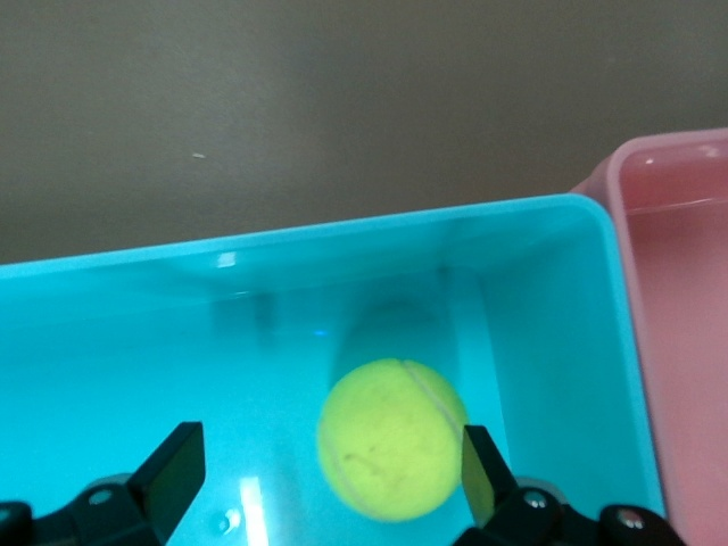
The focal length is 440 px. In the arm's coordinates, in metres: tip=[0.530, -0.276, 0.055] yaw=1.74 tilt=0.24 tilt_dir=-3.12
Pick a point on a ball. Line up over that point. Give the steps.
Ball: pixel (393, 439)
Spot straight below the gripper: (338, 429)
Error right in the picture ≈ 0.021 m
Error up in the picture ≈ -0.003 m
Picture right, in the arm's axes = (cos(yaw), sin(yaw)) = (cos(1.74), sin(1.74)) = (-0.168, 0.986)
Picture up, in the arm's axes = (-sin(yaw), cos(yaw)) = (-0.986, -0.168)
Move = error right × picture right + error up × picture up = 0.021 × (-0.168, 0.986) + (-0.003) × (-0.986, -0.168) = (-0.001, 0.021) m
Goal = tip + move = (0.530, -0.276) + (-0.001, 0.021) = (0.529, -0.255) m
Distance to move = √((-0.001)² + 0.021²) = 0.021 m
Lined up already (within 0.02 m)? 0.021 ≥ 0.02, so no
